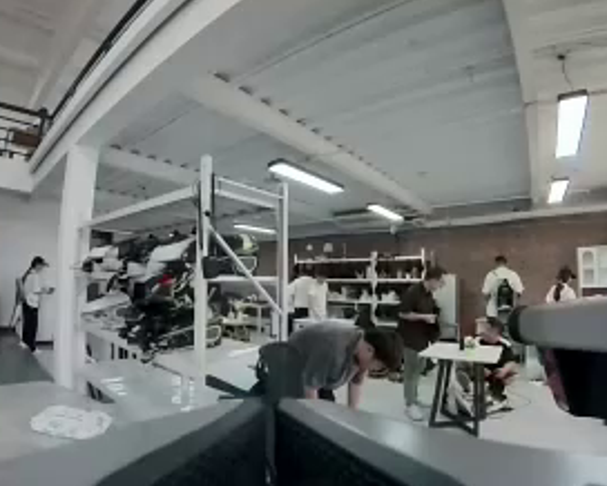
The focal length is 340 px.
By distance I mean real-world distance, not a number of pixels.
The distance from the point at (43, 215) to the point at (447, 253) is 7.48 m.
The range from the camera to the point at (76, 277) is 2.65 m.
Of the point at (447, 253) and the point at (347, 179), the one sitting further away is the point at (447, 253).
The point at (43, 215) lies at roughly 5.15 m from the camera.
